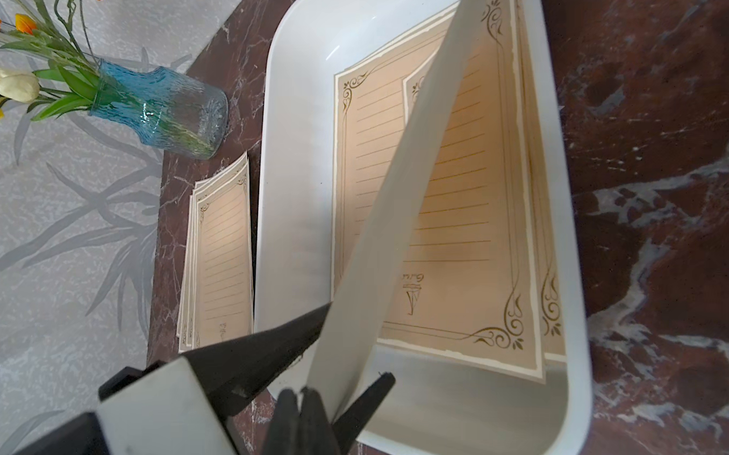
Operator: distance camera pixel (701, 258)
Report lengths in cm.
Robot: Approx. 21 centimeters
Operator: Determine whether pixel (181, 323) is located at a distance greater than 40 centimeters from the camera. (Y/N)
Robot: Y
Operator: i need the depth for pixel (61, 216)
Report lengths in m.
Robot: Approx. 0.64 meters
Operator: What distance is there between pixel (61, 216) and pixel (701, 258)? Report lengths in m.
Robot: Approx. 0.88 meters
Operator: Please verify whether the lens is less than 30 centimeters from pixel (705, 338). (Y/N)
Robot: Y
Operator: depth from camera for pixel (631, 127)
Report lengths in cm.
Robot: Approx. 23 centimeters
